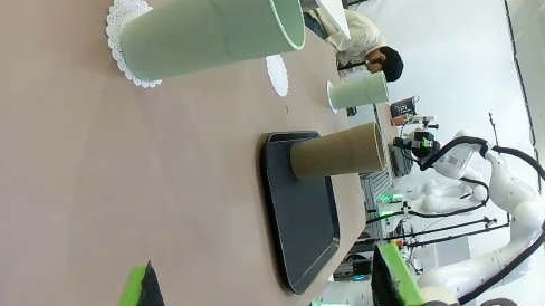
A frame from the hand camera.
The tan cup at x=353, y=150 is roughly 6.9 cm across.
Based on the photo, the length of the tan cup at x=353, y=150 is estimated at 16.3 cm.
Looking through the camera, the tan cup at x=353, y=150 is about 65.8 cm away.
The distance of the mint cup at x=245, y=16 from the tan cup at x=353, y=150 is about 40.7 cm.
